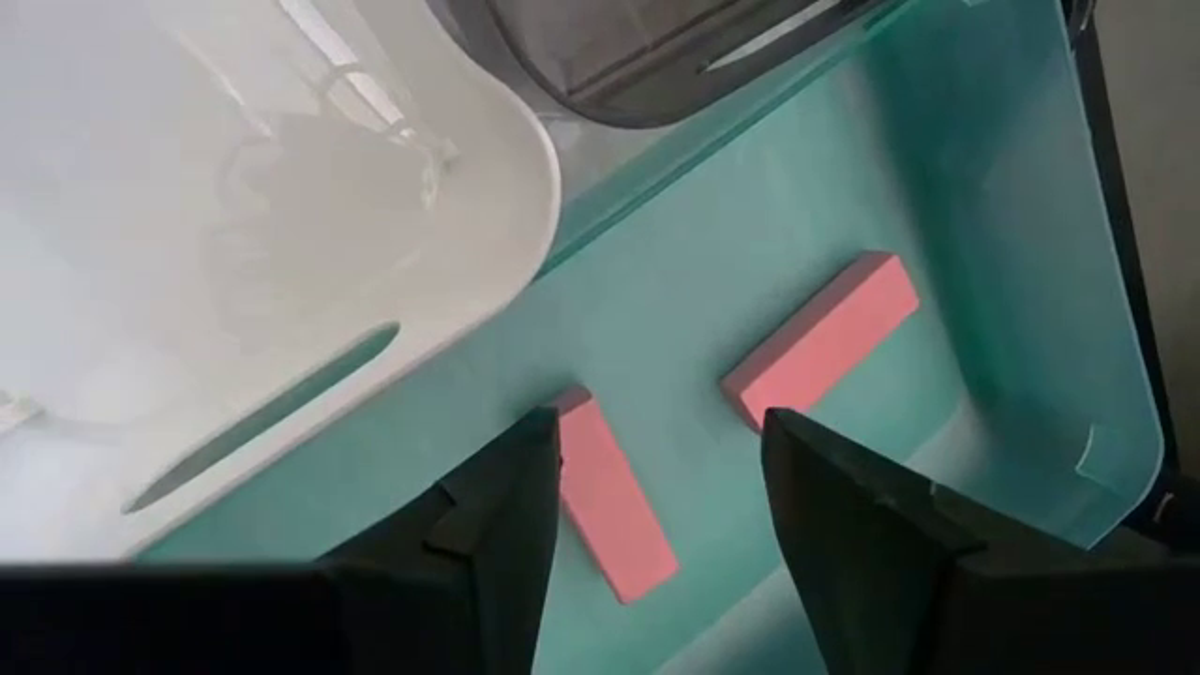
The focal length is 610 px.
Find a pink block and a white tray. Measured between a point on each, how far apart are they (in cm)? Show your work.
Pink block: at (855, 310), depth ≈ 20.9 cm
White tray: at (282, 175), depth ≈ 15.7 cm
Difference in the image plane ≈ 17.3 cm
Depth difference = 20.9 − 15.7 = 5.2 cm
Total distance = √(difference in the image plane² + depth difference²) = √(17.3² + 5.2²) = 18.1 cm
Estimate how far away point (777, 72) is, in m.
0.12
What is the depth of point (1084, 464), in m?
0.21
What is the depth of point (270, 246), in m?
0.16
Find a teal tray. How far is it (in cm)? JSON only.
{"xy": [919, 158], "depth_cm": 20.6}
